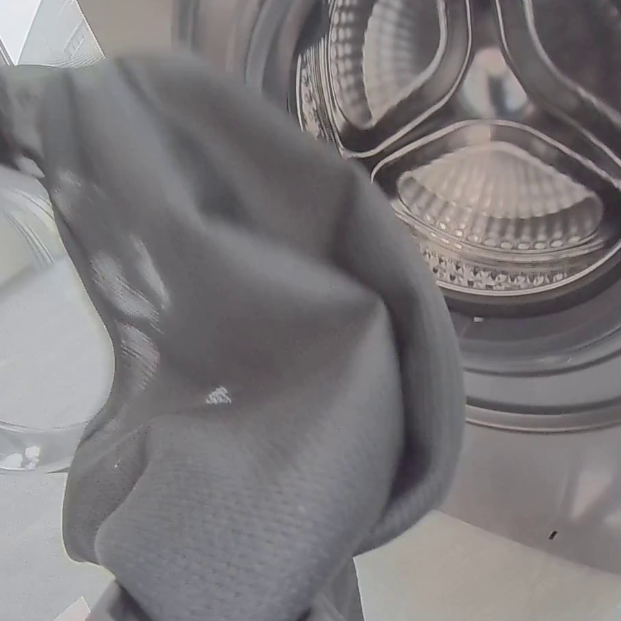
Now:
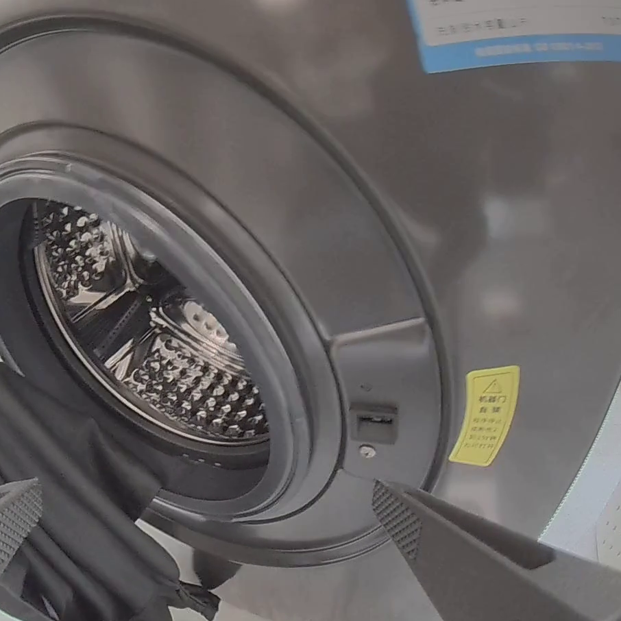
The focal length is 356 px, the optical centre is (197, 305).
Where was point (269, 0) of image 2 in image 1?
out of view
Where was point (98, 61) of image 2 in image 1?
out of view
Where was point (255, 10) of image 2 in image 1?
out of view
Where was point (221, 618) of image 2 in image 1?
[434, 532]
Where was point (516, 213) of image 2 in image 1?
out of view
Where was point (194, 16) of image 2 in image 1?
out of view
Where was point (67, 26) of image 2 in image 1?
out of view
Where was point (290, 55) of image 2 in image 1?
out of view
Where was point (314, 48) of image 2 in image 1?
out of view
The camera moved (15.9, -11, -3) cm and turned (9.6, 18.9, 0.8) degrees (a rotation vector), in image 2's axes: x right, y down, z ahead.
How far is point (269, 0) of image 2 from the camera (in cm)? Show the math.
Match in image 1: out of view, so can't triangulate
Depth by eye ≈ 8.2 cm
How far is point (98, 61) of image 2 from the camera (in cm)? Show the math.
Match in image 1: out of view, so can't triangulate
Depth by eye ≈ 12.4 cm
